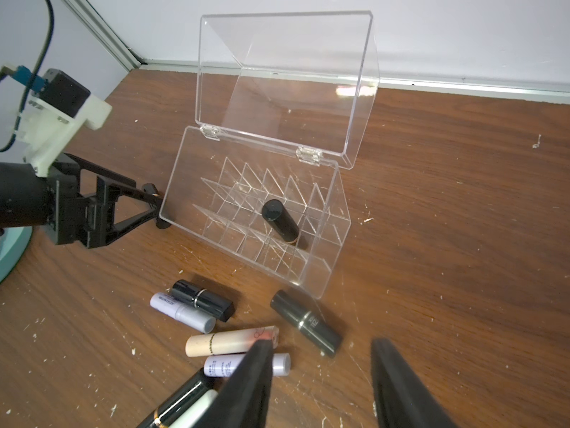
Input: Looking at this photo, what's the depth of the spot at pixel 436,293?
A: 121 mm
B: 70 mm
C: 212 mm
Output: C
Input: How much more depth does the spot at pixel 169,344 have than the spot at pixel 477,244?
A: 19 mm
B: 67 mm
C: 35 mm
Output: B
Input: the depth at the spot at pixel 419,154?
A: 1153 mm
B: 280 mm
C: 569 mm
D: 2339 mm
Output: B
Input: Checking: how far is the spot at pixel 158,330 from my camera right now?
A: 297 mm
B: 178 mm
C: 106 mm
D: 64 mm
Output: A
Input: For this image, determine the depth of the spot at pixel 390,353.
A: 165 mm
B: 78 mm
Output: B
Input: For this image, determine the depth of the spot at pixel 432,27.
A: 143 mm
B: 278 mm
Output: B
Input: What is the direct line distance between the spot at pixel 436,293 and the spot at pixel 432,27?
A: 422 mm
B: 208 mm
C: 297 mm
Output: C
